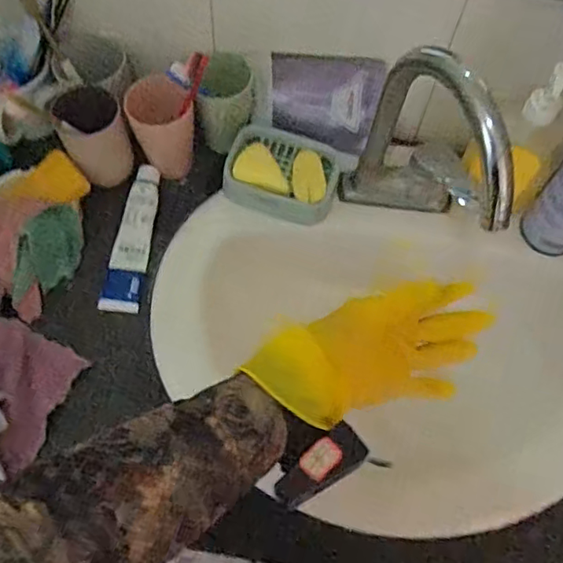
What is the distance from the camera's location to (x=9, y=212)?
1.951 feet

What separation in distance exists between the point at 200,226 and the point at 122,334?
0.469ft

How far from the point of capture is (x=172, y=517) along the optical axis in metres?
0.323

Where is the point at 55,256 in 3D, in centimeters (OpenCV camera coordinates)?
(-24.0, -2.6, 60.5)

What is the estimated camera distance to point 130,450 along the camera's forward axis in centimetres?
32.5

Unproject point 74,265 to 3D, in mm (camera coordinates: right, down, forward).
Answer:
(-224, -17, 616)

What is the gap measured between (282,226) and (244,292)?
0.085 m

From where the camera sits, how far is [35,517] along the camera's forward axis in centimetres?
28.7

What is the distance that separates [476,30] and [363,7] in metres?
0.118

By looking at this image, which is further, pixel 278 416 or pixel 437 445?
pixel 437 445

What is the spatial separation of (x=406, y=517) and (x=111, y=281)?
38.2cm

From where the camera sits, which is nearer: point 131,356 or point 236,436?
point 236,436

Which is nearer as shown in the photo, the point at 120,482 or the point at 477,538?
the point at 120,482

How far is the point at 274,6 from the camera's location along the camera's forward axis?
60.5 centimetres

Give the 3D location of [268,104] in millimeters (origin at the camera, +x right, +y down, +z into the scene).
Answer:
(-15, -205, 659)

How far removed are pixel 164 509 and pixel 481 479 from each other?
356 mm

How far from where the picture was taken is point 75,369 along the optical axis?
56.9 centimetres

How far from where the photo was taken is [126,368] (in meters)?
0.573

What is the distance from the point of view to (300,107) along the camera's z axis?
656mm

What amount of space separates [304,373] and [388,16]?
404mm

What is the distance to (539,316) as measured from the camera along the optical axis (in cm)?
59.2

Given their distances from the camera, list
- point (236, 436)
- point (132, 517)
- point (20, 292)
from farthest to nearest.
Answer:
point (20, 292) > point (236, 436) > point (132, 517)

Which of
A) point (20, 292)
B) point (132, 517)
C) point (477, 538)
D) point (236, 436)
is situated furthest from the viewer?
point (20, 292)
